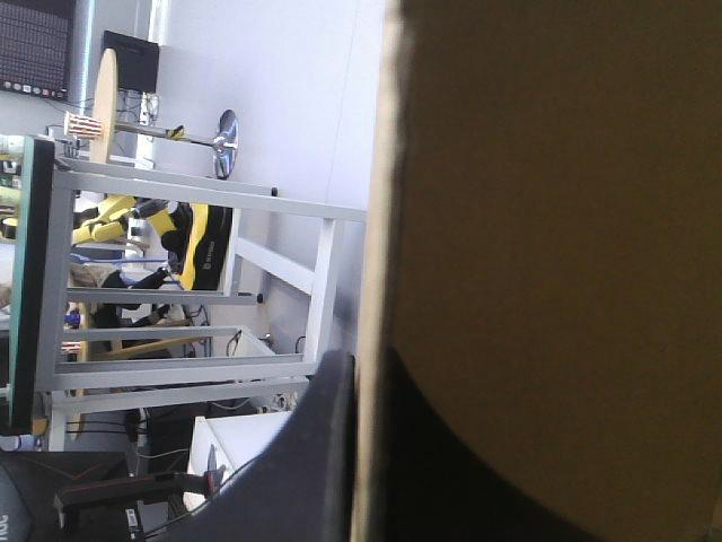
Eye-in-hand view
Query: camera-to-point x=109, y=251 minus camera-to-point x=54, y=519?
a. 6.60 m
b. 3.09 m
Result: b. 3.09 m
Query: Compare the depth of point x=334, y=155 and point x=177, y=154; which is closer to the camera?
a. point x=334, y=155
b. point x=177, y=154
Result: a. point x=334, y=155
Query: I'd like the distance from the camera to point x=262, y=294.
a. 2.86 m
b. 1.39 m
Result: a. 2.86 m
Query: Which has more distance from the camera: point x=308, y=185 or point x=254, y=111?
a. point x=308, y=185
b. point x=254, y=111
Result: b. point x=254, y=111
